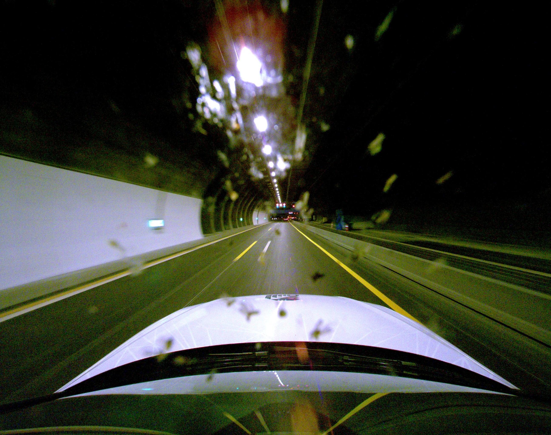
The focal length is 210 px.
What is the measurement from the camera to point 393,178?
1738cm

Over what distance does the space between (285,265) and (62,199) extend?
6870 mm

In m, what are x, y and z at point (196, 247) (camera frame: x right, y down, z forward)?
(-4.30, 1.60, 10.67)

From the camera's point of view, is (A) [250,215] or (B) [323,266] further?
(A) [250,215]

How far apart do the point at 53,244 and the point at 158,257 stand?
284 cm

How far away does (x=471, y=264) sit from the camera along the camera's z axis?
6.24 m

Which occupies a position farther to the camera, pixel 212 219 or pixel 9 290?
pixel 212 219

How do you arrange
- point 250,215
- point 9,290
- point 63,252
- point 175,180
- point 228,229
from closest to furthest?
point 9,290
point 63,252
point 175,180
point 228,229
point 250,215

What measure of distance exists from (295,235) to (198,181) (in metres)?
8.49

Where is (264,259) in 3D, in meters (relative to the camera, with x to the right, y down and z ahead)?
(-0.54, 1.56, 7.62)

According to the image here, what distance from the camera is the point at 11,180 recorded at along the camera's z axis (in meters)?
4.88

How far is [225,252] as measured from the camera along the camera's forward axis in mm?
9096

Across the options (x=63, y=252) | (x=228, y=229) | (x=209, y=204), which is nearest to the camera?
(x=63, y=252)

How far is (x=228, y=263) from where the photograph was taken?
7.03 metres

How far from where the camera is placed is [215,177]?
1598 cm

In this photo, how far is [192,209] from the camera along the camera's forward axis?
14769mm

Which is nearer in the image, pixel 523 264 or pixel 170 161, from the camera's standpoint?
pixel 523 264

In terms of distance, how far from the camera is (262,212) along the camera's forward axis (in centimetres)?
5903

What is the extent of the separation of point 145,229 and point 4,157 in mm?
5402

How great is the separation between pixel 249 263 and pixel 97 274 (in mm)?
4053

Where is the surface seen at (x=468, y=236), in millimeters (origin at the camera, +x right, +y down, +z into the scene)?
(10365, 1067, 11304)

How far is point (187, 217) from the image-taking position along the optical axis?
553 inches

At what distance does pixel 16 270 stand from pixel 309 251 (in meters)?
8.69
